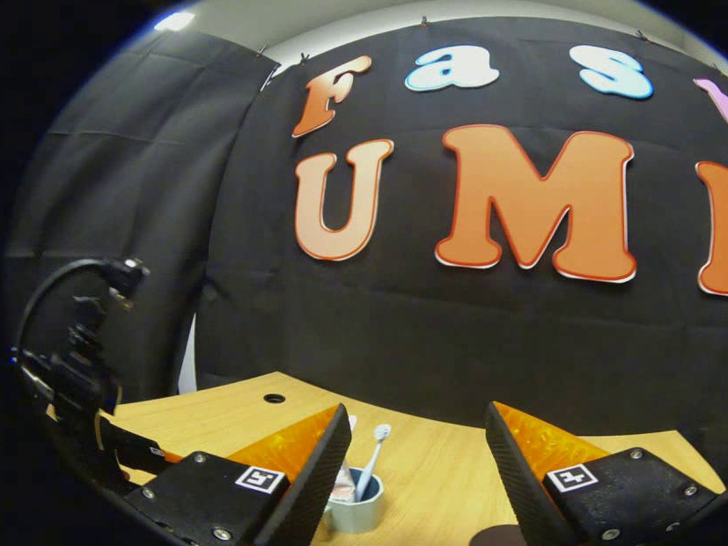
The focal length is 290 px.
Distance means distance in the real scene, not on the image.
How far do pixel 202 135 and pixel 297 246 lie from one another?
66.3cm

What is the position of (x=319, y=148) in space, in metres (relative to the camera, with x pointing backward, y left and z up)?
(-0.745, 0.145, 0.410)

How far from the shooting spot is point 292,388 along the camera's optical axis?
2.273 feet

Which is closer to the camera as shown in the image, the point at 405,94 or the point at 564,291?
the point at 564,291

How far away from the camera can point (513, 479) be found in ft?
0.227

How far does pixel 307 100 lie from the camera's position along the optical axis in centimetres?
81.6

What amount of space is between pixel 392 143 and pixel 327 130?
0.264 meters

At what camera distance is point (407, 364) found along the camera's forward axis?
1.887ft

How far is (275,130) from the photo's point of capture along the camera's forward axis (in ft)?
2.765

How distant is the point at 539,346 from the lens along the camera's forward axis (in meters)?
0.412

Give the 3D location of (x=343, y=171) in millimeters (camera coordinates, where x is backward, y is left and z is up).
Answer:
(-681, 60, 294)

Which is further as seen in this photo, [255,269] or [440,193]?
[255,269]

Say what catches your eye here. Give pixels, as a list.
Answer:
- cable [58,276]
- coaster [498,544]
- cup [355,507]
- toothbrush [373,458]

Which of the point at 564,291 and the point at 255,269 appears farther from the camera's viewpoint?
the point at 255,269

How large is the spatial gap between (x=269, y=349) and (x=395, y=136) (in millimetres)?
752

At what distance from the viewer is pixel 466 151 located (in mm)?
479

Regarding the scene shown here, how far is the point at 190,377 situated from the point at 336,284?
2.499ft

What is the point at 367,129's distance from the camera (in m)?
0.646
